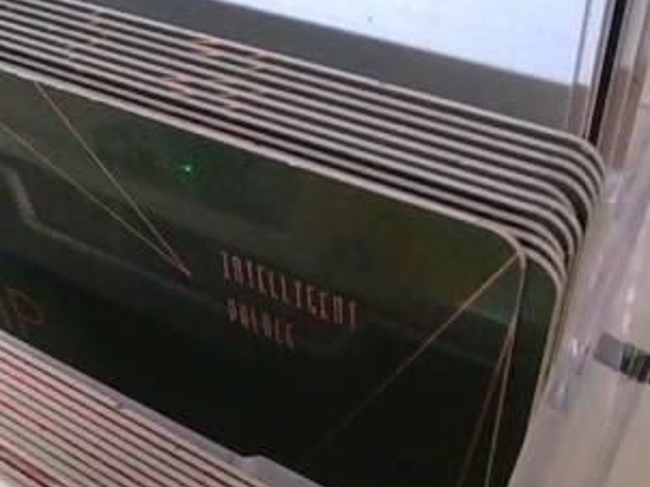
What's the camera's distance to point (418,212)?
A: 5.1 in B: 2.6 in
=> B
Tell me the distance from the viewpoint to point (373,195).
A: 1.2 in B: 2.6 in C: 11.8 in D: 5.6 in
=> B
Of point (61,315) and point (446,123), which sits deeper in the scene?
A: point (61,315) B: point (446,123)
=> A
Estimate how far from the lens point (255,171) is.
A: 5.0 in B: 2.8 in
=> B
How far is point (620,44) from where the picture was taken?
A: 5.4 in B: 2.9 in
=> B
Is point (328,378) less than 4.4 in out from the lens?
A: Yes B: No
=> A
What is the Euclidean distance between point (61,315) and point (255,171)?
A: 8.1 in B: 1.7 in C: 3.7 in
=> B
